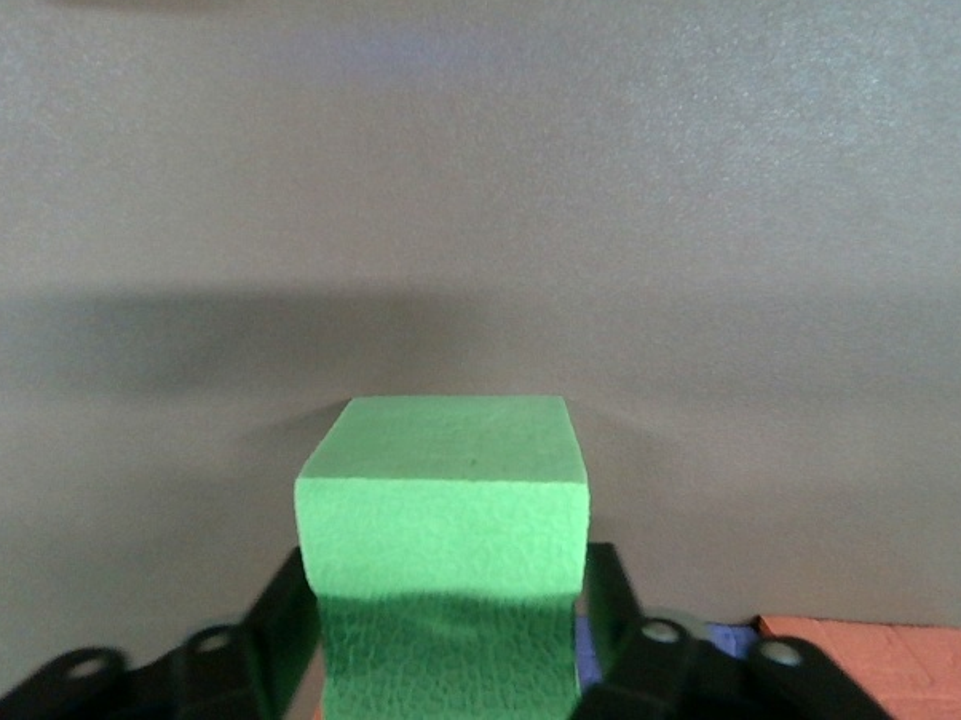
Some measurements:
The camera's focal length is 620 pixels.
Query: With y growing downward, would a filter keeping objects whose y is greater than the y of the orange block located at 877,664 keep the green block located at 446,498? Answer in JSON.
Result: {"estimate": "no"}
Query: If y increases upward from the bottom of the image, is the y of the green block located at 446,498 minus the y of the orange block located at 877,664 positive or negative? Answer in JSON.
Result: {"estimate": "positive"}
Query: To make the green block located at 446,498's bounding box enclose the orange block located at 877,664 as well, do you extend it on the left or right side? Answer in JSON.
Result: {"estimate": "right"}
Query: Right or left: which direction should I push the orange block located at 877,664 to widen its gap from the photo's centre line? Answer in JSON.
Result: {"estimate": "right"}
